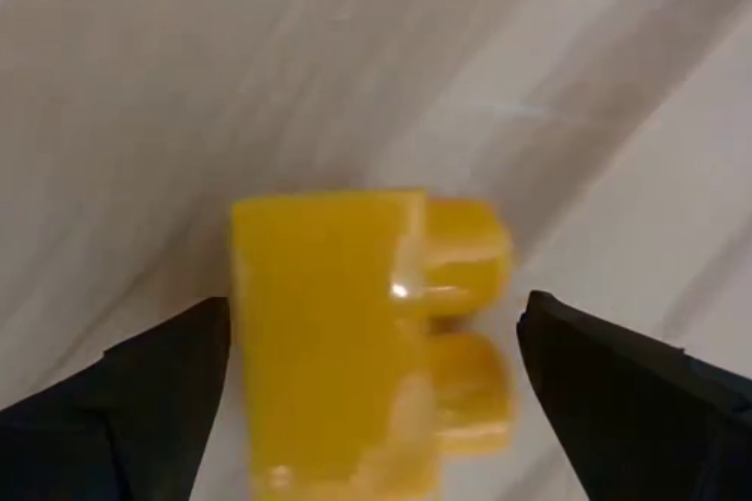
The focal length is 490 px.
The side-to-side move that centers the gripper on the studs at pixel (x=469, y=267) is 1.9 centimetres right.
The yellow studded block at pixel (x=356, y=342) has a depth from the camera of 9.3 centimetres.
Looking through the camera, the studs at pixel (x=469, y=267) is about 10.2 centimetres away.
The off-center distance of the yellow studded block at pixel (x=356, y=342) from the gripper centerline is 0.5 centimetres left.
